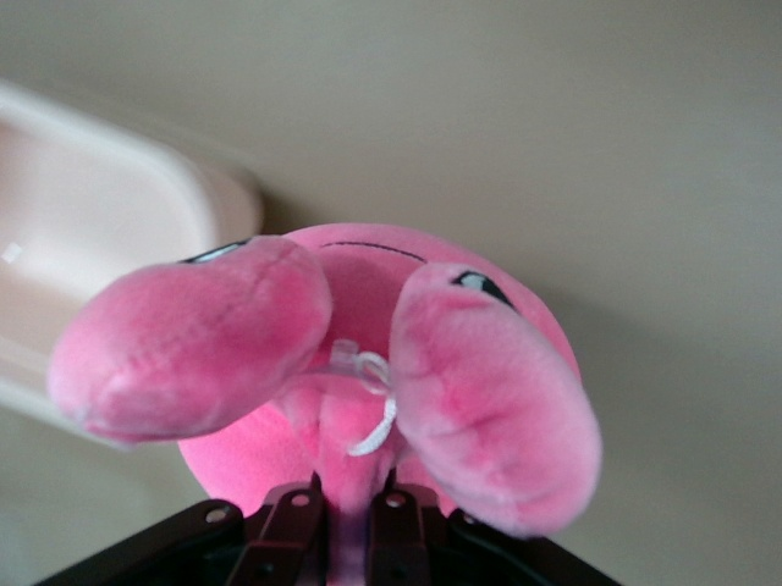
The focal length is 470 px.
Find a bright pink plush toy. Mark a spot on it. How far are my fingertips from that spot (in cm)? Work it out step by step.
Where the fingertips would meet: at (362, 466), depth ≈ 16.4 cm
Bright pink plush toy: at (348, 353), depth ≈ 12.1 cm
Ahead = object depth - fingertip depth = 12.1 - 16.4 = -4.3 cm
Right of the fingertips ≈ -0.1 cm
Down from the fingertips ≈ -4.5 cm
Straight-line distance = sqrt(ahead^2 + right^2 + down^2) = sqrt((-4.3)^2 + (-0.1)^2 + (-4.5)^2) = 6.2 cm
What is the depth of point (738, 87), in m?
0.363
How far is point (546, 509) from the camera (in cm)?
8.0
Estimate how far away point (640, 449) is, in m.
0.471
